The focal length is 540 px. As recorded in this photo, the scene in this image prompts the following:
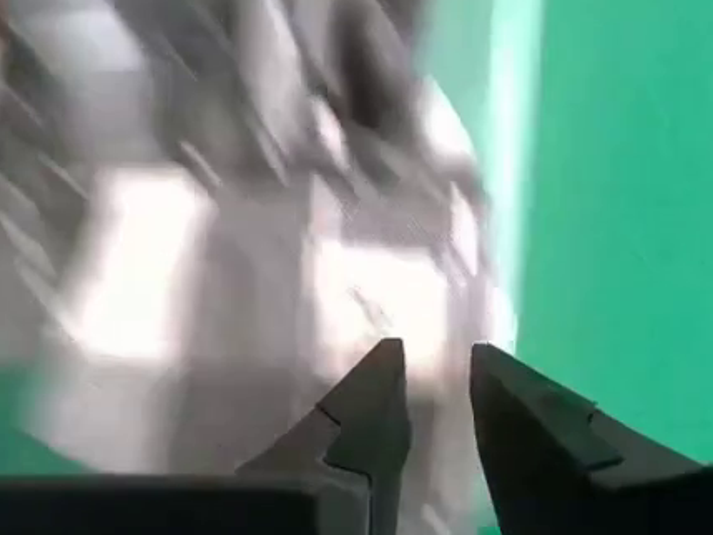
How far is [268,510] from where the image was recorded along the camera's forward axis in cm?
3.5

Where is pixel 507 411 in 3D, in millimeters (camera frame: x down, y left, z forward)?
(21, -22, 76)

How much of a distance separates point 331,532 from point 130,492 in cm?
1.3

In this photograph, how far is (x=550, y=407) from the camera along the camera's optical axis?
7.5 centimetres

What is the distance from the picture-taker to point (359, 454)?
0.063m

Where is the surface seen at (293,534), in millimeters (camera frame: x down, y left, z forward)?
(17, 4, 35)

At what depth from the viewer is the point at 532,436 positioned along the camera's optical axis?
6.7 cm

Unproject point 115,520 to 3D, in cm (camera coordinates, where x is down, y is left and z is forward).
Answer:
(1.6, 1.6, 3.6)

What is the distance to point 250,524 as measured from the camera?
35 millimetres

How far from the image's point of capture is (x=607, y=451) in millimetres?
62

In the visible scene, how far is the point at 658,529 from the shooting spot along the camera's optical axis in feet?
0.138

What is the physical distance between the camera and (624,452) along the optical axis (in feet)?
0.201

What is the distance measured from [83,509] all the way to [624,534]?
44 mm

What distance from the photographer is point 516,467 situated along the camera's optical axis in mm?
73
